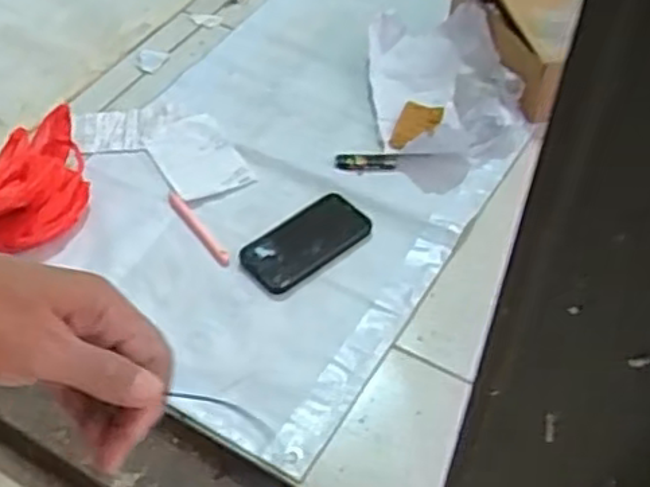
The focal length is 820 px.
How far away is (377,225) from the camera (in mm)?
1008

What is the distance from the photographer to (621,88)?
0.880ft

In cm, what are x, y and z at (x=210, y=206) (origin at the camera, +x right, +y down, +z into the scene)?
(-14.4, -4.7, 103.3)

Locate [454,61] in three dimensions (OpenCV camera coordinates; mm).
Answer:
(179, -253, 1144)

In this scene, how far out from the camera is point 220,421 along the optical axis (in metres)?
0.850

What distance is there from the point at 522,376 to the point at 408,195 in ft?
2.179

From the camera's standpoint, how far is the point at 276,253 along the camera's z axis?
3.208 feet

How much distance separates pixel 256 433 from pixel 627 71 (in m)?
0.649

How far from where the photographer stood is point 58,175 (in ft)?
3.323

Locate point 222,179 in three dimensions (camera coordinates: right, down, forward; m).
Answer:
(-0.133, -0.083, 1.068)

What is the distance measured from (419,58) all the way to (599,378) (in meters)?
0.855

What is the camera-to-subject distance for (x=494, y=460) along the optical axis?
46.3 centimetres

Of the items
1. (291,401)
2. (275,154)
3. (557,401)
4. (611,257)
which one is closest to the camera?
(611,257)

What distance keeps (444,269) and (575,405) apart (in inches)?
22.98

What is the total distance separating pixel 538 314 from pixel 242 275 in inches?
25.10

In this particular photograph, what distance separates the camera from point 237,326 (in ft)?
3.044

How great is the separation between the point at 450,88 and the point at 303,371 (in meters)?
0.476

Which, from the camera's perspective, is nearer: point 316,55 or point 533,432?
point 533,432

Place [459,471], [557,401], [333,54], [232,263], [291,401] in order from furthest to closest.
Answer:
[333,54], [232,263], [291,401], [459,471], [557,401]

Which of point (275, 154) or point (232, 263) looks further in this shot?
point (275, 154)

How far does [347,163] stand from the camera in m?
1.085

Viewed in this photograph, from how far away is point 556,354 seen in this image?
1.220ft

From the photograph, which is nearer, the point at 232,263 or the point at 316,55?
the point at 232,263
